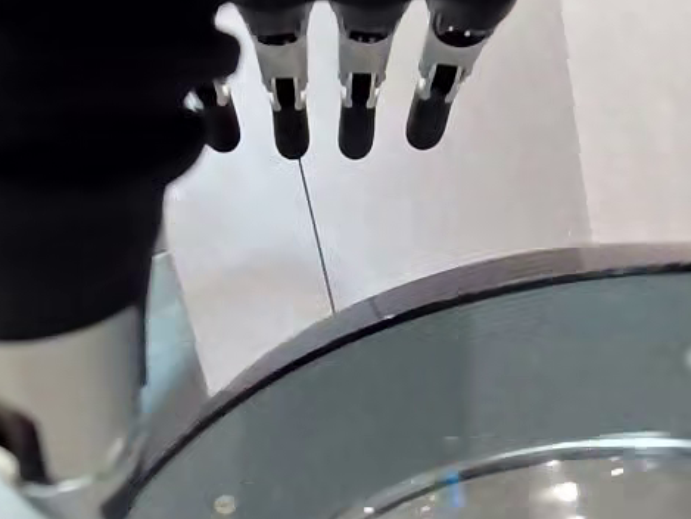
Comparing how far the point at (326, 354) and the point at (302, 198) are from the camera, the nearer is the point at (326, 354).
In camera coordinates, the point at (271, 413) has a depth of 9.8 cm.
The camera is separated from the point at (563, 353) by 8.8 cm.
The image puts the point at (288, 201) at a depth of 59.9 cm.
